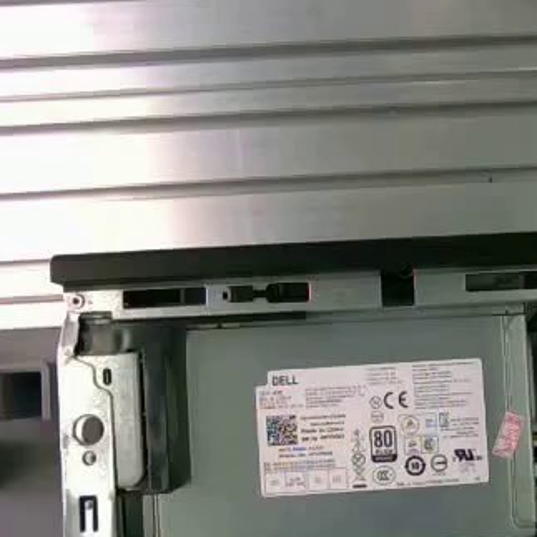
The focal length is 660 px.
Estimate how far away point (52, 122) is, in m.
0.381
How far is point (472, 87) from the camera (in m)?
0.387
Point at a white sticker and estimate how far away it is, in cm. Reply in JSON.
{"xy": [394, 424], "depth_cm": 22.3}
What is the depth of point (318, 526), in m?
0.221
